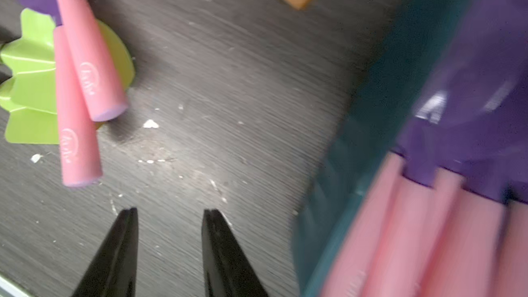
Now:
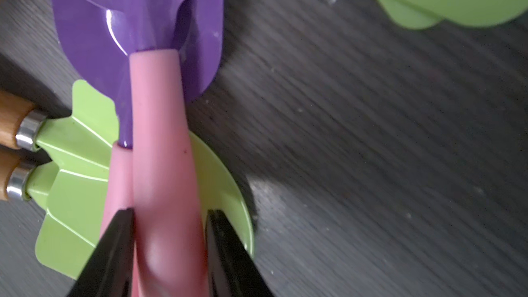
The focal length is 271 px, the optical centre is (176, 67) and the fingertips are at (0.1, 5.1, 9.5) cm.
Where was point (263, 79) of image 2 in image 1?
out of view
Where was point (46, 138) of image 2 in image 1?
[7, 52]
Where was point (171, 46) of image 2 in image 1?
out of view
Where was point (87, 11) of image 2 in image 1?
out of view
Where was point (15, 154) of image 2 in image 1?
out of view
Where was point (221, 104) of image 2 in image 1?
[102, 0]
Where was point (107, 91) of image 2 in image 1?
[43, 10]
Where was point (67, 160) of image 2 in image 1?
[23, 64]
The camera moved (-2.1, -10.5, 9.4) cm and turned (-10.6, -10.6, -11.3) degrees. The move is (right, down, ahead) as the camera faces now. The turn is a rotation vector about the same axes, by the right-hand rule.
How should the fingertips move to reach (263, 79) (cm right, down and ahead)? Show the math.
Same point in image 1: out of view, so can't triangulate
Depth by eye ≈ 9.6 cm
Right of the camera = (x − centre x) × depth / focal length = (263 − 176) × 9.6 / 271 = 3.1 cm
Down from the camera = (y − centre y) × depth / focal length = (79 − 67) × 9.6 / 271 = 0.4 cm
Offset = (right, down, depth) − fingertips = (3.1, 0.4, 9.6) − (0.1, 5.1, 9.5) = (3.0, -4.7, 0.1) cm
Between the fingers? no
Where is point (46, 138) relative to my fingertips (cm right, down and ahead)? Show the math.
Same point in image 1: (7, 52)
Lens distortion: small
Without the rotation = (7, 52) rotated by (10.6, 10.6, 11.3) degrees = (76, -22)
Parallax in y = -22 − 138 = -160 px
Pixels from centre = -22 − 67 = -89 px
Depth = (focal length × move down − pixels from centre × move ahead) / parallax = (271 × (-10.5) − (-89) × 9.4) / (-160) = (-2845.5 − (-836.6)) / (-160) = -2008.9 / (-160) = 12.6 cm
Right of the camera ≈ -6.0 cm
Down from the camera ≈ 3.1 cm
Offset = (right, down, depth) − fingertips = (-6.0, 3.1, 12.6) − (0.1, 5.1, 9.5) = (-6.1, -2.0, 3.1) cm
Between the fingers? no
